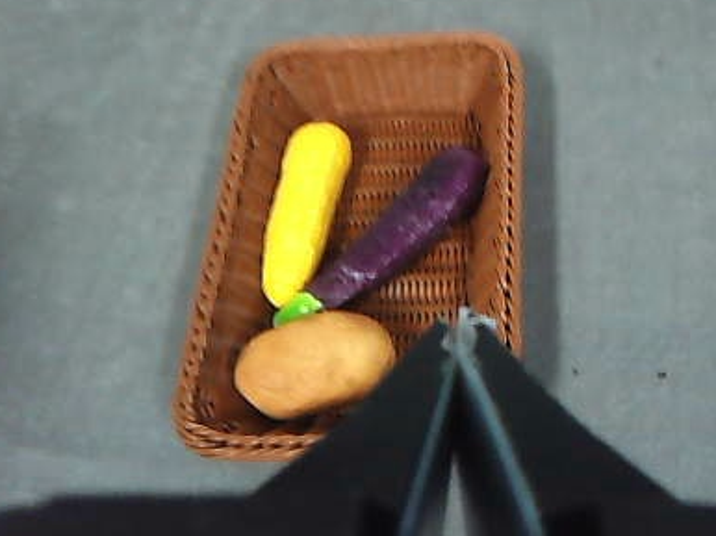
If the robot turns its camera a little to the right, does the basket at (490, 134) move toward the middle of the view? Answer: yes
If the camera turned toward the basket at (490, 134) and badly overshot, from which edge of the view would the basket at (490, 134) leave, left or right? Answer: left
